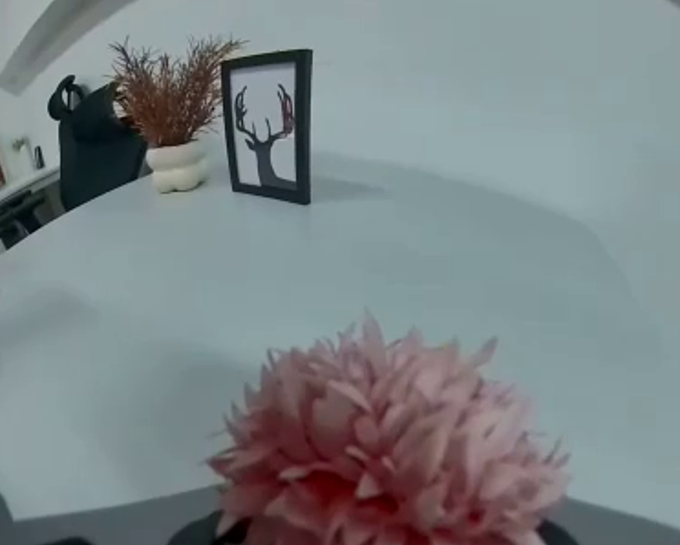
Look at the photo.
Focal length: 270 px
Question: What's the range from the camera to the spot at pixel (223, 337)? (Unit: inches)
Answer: 7.6 inches

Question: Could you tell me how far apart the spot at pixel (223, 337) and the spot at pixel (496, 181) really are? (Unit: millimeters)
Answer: 630 millimeters

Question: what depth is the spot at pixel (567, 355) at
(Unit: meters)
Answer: 0.181 meters

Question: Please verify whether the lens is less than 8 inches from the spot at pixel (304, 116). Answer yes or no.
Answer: no

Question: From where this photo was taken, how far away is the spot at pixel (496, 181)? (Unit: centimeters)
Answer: 57.3 centimeters

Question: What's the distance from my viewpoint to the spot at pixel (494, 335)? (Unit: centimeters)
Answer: 20.0 centimeters

